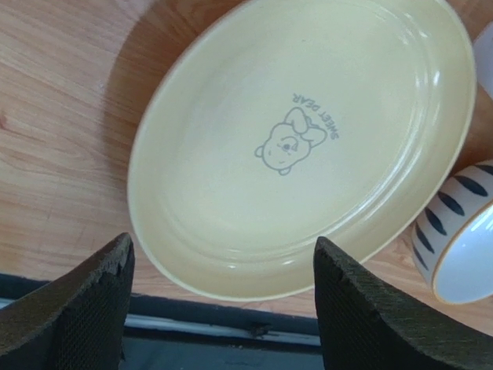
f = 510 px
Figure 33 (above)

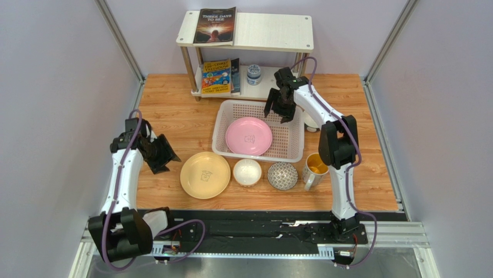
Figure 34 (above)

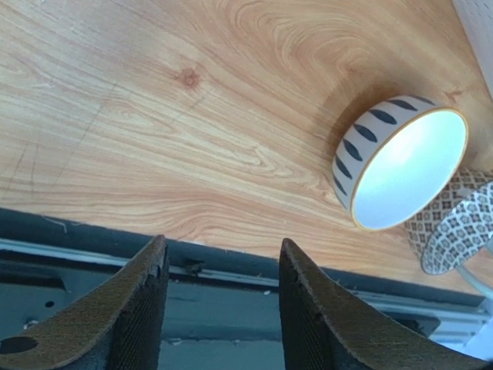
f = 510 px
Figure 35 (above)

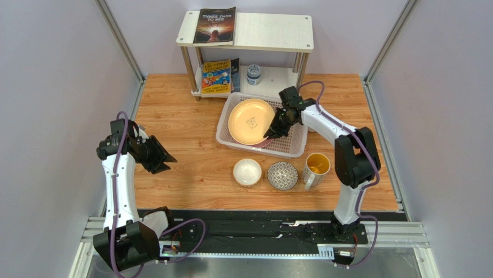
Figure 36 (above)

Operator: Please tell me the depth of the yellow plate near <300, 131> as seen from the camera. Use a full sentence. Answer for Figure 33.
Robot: Along the camera's viewing axis, the yellow plate near <300, 131> is 11.2 inches out.
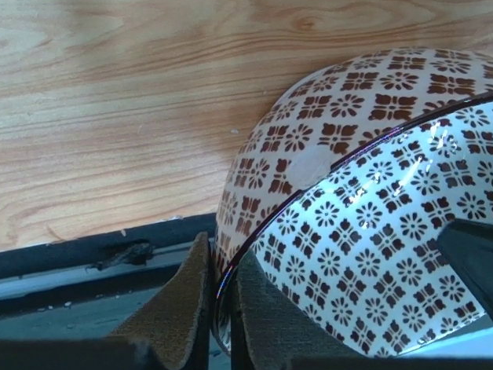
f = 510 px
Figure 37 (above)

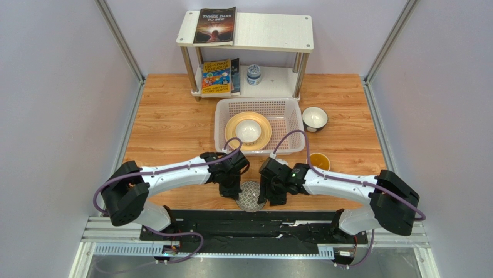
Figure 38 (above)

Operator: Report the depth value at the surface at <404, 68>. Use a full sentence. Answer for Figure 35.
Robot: The camera is separated from the surface at <404, 68> by 15.7 inches.
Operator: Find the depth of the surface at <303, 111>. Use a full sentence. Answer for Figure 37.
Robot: Measured from the camera, the surface at <303, 111> is 4.9 inches away.
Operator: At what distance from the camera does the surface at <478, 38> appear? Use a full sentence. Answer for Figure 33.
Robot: From where the picture was taken, the surface at <478, 38> is about 11.5 inches away.
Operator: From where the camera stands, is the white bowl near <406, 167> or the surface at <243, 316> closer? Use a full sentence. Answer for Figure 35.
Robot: Weighing the white bowl near <406, 167> against the surface at <243, 316> for camera distance, the nearer is the white bowl near <406, 167>.
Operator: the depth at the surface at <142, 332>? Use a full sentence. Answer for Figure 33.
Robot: The camera is separated from the surface at <142, 332> by 13.6 inches.
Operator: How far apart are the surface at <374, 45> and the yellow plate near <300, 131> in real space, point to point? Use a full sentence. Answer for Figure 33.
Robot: The surface at <374, 45> and the yellow plate near <300, 131> are 2.3 inches apart.
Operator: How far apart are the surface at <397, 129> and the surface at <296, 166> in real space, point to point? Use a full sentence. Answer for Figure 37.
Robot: Between the surface at <397, 129> and the surface at <296, 166>, the distance is 0.9 inches.
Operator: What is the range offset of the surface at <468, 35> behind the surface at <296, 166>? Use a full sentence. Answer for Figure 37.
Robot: The surface at <468, 35> is farther from the camera than the surface at <296, 166> by 2.4 inches.
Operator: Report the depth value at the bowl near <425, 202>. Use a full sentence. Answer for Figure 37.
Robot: The bowl near <425, 202> lies at roughly 7.0 inches from the camera.
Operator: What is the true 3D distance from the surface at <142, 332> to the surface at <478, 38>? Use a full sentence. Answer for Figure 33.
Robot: The actual distance between the surface at <142, 332> and the surface at <478, 38> is close to 11.0 inches.
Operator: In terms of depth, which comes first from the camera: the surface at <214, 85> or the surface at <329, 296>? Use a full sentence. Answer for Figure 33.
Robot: The surface at <214, 85> and the surface at <329, 296> differ in depth, and the closer of them is the surface at <329, 296>.
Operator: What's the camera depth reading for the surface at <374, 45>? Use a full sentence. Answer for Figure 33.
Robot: From the look of it, the surface at <374, 45> is 10.5 inches from the camera.
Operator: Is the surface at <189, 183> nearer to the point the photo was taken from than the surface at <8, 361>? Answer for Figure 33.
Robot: no
